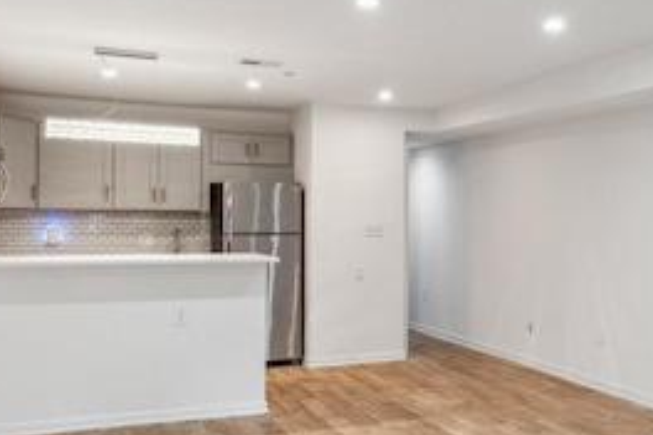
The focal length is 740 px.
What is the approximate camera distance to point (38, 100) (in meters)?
7.50

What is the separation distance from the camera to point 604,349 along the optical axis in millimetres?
5788

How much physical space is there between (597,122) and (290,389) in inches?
134

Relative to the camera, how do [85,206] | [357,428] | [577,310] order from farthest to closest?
[85,206]
[577,310]
[357,428]

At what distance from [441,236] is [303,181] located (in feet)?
6.68

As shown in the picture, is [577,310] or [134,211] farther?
[134,211]

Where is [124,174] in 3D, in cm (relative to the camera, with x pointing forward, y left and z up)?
(757, 188, 42)

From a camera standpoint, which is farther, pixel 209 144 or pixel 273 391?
pixel 209 144

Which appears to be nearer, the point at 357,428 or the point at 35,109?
the point at 357,428

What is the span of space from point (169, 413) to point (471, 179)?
4.15 meters

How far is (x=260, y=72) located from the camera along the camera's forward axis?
5944 millimetres

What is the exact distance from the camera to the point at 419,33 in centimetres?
456

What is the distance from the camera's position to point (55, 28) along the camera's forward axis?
189 inches

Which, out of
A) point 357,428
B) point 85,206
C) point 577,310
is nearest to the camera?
point 357,428

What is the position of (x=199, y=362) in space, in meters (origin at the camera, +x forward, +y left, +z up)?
(5.38, 0.85, -1.01)

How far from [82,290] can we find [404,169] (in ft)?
11.3

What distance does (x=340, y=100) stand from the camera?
7.05 metres

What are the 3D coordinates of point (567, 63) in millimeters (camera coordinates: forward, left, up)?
(5239, -1787, 1142)

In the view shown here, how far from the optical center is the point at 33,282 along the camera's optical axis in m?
5.12

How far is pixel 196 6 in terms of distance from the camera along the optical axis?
4.20 m

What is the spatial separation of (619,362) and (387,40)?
3.11 metres

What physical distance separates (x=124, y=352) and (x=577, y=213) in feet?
12.3

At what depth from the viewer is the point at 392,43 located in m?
4.82
